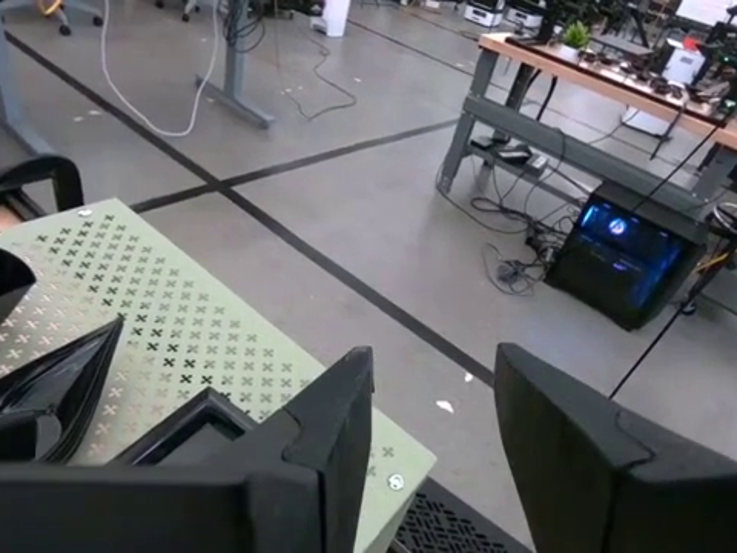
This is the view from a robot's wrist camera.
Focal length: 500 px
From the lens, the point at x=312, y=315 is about 1.79 meters away.
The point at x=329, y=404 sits 0.07 meters from the camera.
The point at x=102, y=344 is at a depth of 0.26 meters.
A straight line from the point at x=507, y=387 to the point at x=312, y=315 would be 1.72 meters long.
